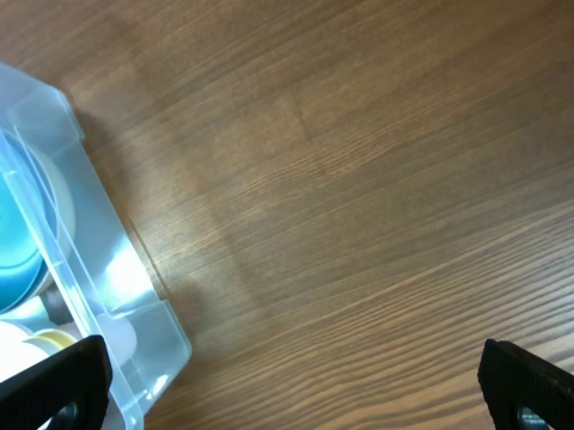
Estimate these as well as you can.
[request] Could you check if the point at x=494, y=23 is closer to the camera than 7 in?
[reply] No
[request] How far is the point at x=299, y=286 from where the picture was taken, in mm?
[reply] Approximately 396 mm
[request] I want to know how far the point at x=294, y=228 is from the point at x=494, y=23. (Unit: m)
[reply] Approximately 0.268 m
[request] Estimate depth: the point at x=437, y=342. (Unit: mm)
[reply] Approximately 367 mm
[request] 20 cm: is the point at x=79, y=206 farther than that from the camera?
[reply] Yes
